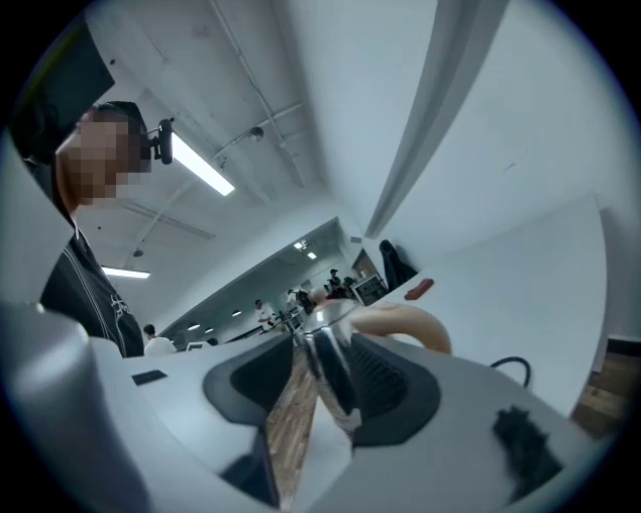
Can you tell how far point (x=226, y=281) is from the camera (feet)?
Close to 9.3 feet.
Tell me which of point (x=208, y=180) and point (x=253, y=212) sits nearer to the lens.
Point (x=208, y=180), I think.
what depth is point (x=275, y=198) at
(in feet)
Roughly 9.6 feet from the viewpoint.
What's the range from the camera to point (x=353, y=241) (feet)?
9.0 feet or so.
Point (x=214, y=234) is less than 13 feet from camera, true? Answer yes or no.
Yes.
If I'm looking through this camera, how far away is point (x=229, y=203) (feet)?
8.7 feet or so.
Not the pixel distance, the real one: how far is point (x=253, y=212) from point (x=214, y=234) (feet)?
Approximately 3.6 feet.
